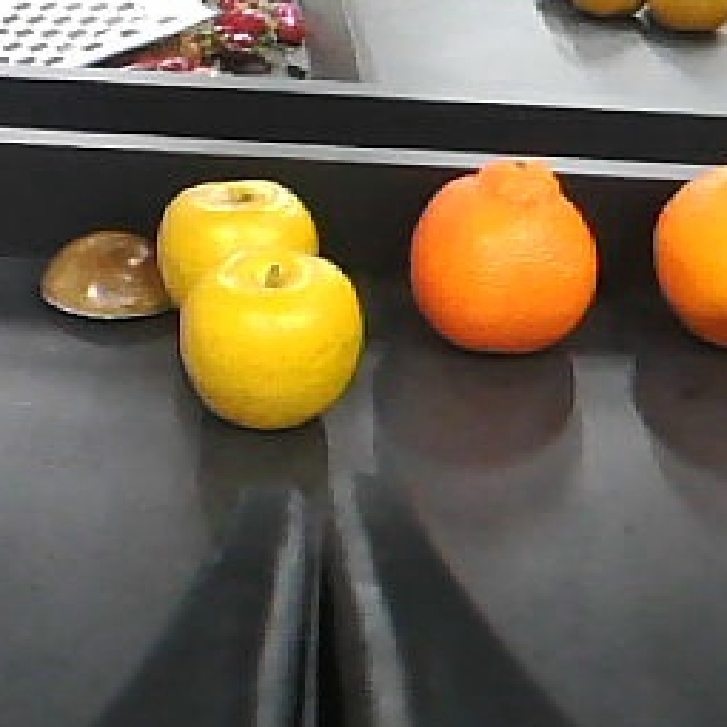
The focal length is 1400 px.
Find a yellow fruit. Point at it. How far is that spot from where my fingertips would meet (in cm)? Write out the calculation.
Where the fingertips would meet: pixel (317, 584), depth ≈ 12.0 cm
Yellow fruit: pixel (272, 326), depth ≈ 62.0 cm
Ahead = object depth - fingertip depth = 62.0 - 12.0 = 50.0 cm
Right of the fingertips ≈ -1.9 cm
Down from the fingertips ≈ 1.1 cm
Straight-line distance = √(ahead² + right² + down²) = √(50.0² + (-1.9)² + 1.1²) = 50.0 cm
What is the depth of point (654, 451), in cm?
65.0
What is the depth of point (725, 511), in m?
0.611
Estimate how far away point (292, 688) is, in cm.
8.5
